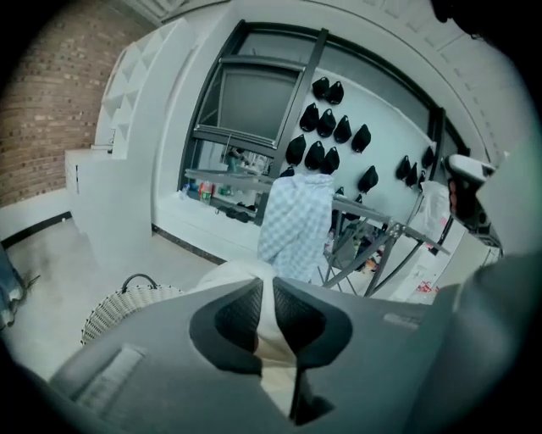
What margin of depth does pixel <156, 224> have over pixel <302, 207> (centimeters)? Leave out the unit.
76.7

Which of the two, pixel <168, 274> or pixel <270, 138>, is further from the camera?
pixel <270, 138>

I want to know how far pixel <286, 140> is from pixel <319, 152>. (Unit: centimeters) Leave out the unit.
29.1

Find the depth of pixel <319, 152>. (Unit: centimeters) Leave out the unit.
96.0

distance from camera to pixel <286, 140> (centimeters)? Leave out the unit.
93.7

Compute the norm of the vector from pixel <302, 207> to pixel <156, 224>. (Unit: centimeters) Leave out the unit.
143.3

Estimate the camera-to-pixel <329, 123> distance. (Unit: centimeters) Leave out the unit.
86.6

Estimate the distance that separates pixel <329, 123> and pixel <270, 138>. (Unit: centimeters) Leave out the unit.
59.0

